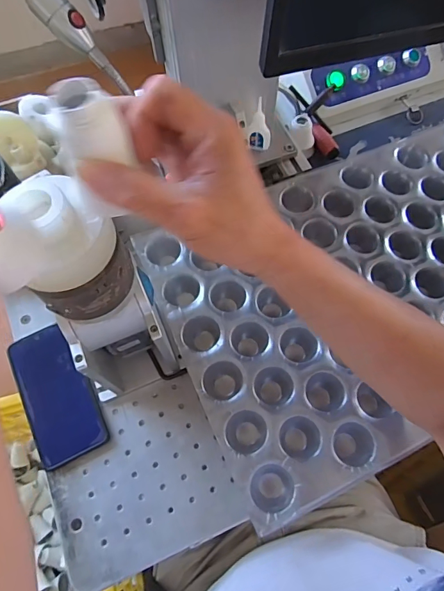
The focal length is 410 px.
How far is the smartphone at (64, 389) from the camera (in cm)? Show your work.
Edge pixels: (37, 331), (79, 457)
Physical span across the line of sight ≈ 15.8 cm
Apparent span = √((79 − 37)² + (457 − 331)²) = 133 px
Depth = focal length × physical span / apparent span = 410 × 15.8 / 133 = 48.7 cm
